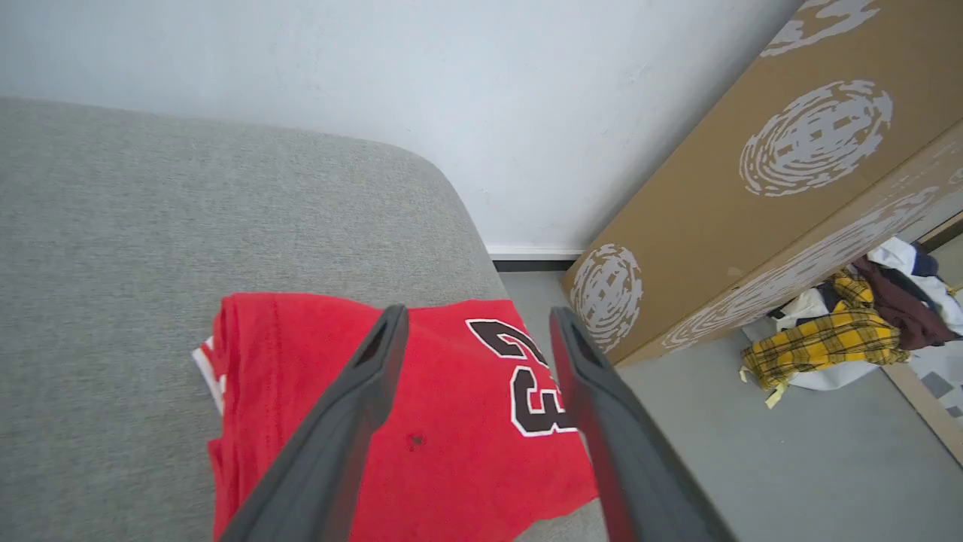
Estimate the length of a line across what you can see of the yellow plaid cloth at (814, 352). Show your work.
True size ~ 25.0 cm
Edge pixels: (762, 387), (876, 313)
Apparent size = sqrt((876 - 762)**2 + (387 - 313)**2) = 136 px
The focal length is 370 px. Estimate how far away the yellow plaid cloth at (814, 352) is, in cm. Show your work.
Distance from the camera = focal length * true size / apparent size = 370 * 25.0 / 136 = 68.0 cm
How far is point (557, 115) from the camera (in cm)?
57.5
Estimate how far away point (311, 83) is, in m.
0.433
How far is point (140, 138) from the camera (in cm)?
27.9
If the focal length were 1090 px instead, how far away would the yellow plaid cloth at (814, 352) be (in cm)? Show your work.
Distance from the camera = focal length * true size / apparent size = 1090 * 25.0 / 136 = 200.4 cm
